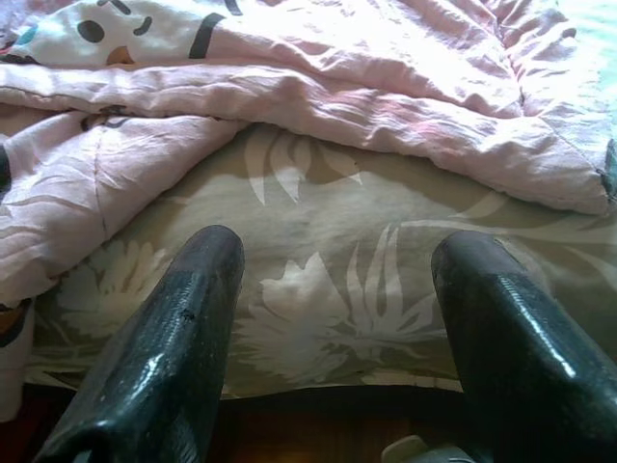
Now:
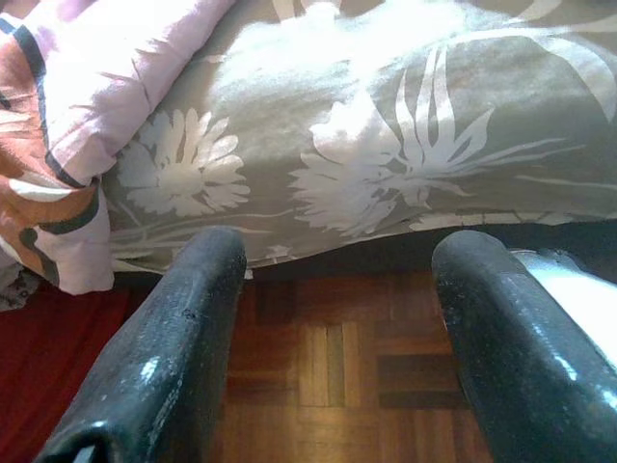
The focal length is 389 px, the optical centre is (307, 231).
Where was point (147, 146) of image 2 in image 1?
[96, 270]
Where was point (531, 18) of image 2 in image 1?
[475, 216]
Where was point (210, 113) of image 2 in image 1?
[164, 250]
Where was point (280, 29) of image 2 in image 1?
[247, 184]
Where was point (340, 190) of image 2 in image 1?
[286, 342]
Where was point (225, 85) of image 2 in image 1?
[184, 226]
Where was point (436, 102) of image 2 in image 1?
[385, 276]
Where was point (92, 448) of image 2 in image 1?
on the gripper
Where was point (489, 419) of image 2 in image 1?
on the gripper
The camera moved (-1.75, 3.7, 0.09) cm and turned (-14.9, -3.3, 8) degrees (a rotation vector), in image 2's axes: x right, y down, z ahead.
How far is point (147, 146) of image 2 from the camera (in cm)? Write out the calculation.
Match in image 1: (96, 270)
Lens distortion: small
Without the rotation = (96, 270) rotated by (14.9, 3.3, -8) degrees = (125, 196)
Shift in y = 196 - 146 = 50 px
Pixels from centre = 196 - 231 = -35 px
Depth = (focal length · move down - pixels from centre · move ahead) / shift = (389 · 3.7 - (-35) · 0.09) / 50 = (1439.3 - (-3.15)) / 50 = 1442.45 / 50 = 28.8 cm
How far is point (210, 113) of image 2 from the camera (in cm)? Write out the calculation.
Match in image 1: (164, 250)
Lens distortion: small
Without the rotation = (164, 250) rotated by (14.9, 3.3, -8) degrees = (184, 167)
Shift in y = 167 - 113 = 54 px
Pixels from centre = 167 - 231 = -64 px
Depth = (focal length · move down - pixels from centre · move ahead) / shift = (389 · 3.7 - (-64) · 0.09) / 54 = (1439.3 - (-5.76)) / 54 = 1445.06 / 54 = 26.8 cm
